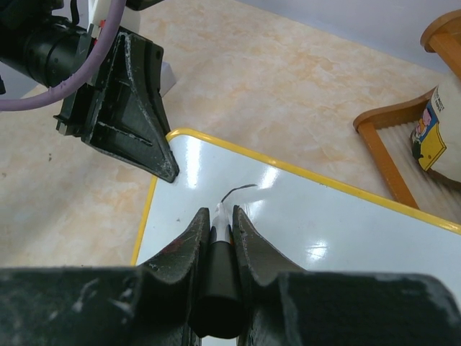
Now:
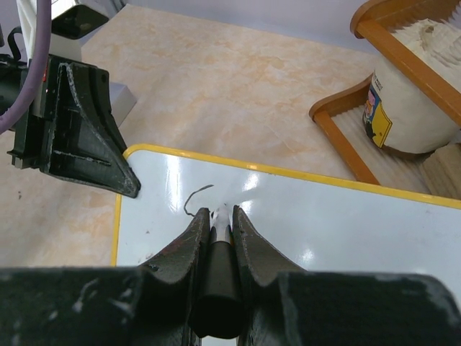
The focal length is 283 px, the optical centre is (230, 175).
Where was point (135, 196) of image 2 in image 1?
[172, 181]
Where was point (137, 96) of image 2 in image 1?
[178, 77]
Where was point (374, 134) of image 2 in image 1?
[421, 155]
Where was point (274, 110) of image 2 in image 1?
[315, 113]
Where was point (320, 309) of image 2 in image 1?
on the gripper
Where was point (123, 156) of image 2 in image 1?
[166, 138]
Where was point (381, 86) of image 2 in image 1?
[442, 107]
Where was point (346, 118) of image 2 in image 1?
[392, 133]
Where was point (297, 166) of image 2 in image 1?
[331, 175]
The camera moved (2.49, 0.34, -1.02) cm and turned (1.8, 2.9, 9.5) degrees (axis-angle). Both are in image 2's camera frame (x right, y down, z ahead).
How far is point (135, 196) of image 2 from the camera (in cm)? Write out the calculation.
In image 1: (172, 181)
Lens distortion: small
With the camera's turn undone = (172, 181) rotated by (-1.8, -2.9, -9.5) degrees = (159, 201)
Parallax in x = 159 − 135 = 24 px
Pixels from centre = 159 − 230 = -71 px
Depth = (focal length × move right − pixels from centre × move ahead) / parallax = (283 × 2.49 − (-71) × (-1.02)) / 24 = (704.67 − 72.42) / 24 = 632.25 / 24 = 26.3 cm
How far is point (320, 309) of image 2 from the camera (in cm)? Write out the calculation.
In image 1: it moves with the camera, so can't triangulate
Estimated depth ≈ 3.2 cm
